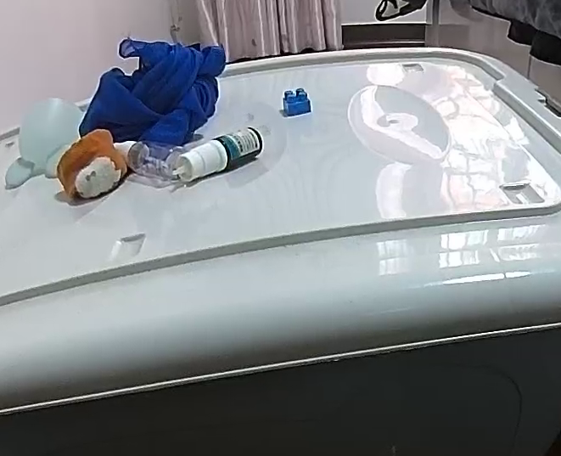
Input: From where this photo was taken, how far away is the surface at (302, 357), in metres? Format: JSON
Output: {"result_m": 0.220}
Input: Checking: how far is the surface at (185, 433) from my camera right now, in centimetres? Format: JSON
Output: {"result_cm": 27.6}
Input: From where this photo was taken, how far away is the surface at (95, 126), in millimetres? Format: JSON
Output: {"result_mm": 415}
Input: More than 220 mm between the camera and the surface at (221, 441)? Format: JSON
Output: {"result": true}
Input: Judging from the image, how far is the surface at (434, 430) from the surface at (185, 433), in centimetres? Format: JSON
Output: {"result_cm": 15.4}
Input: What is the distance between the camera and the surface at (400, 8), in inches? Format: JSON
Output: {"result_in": 60.4}
